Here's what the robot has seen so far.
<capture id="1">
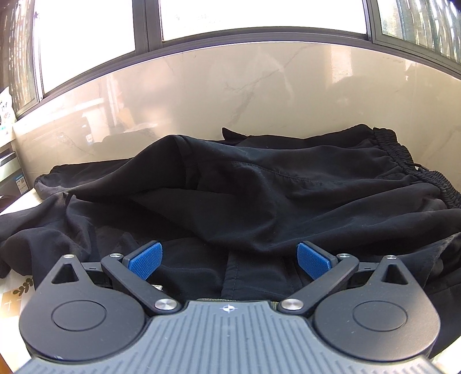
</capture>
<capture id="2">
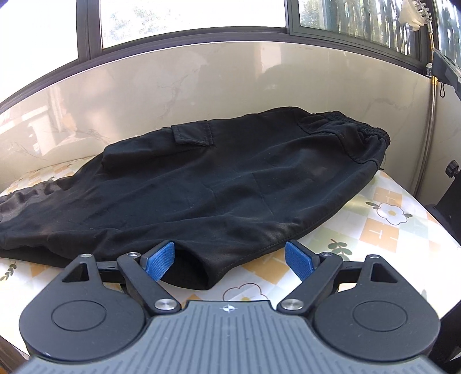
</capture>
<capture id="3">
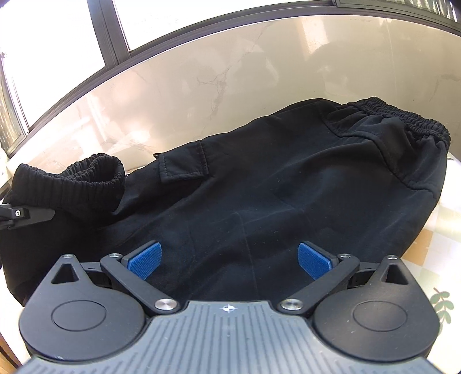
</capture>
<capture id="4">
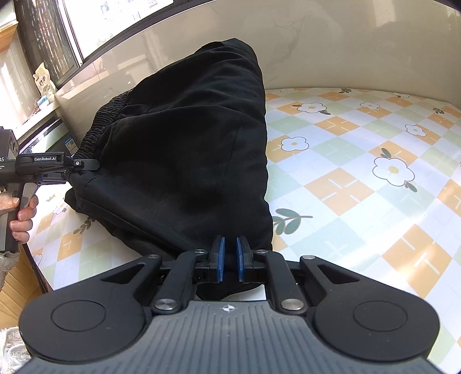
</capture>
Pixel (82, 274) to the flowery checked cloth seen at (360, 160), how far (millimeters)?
341
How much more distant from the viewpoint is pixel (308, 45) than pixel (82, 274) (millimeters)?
187
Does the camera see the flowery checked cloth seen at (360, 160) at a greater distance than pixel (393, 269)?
Yes
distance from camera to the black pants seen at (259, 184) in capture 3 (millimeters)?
265
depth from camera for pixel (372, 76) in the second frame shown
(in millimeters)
493
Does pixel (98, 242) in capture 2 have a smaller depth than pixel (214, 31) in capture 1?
Yes
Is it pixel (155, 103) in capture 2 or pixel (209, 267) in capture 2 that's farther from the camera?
pixel (155, 103) in capture 2
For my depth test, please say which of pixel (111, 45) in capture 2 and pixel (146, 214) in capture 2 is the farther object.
pixel (111, 45) in capture 2
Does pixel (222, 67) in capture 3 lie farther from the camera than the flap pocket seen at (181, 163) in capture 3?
Yes
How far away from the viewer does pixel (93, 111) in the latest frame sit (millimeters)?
760
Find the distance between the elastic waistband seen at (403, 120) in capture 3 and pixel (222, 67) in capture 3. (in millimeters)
353
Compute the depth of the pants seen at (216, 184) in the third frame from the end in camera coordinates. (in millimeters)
298
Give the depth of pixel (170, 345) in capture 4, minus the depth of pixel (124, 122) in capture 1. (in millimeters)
-513
